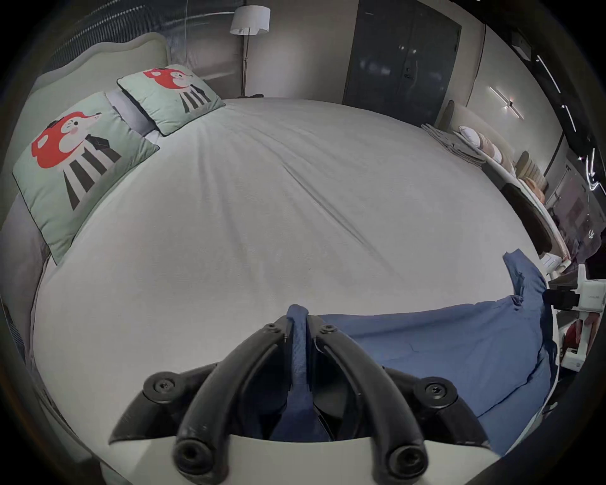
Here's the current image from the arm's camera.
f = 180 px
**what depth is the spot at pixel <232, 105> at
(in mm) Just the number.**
660

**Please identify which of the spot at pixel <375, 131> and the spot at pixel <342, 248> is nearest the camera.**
spot at pixel <342, 248>

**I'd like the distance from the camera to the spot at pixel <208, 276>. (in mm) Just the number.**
174

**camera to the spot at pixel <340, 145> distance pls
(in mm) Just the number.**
391

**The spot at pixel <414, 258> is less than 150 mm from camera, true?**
No.

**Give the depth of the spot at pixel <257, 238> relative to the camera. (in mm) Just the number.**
208

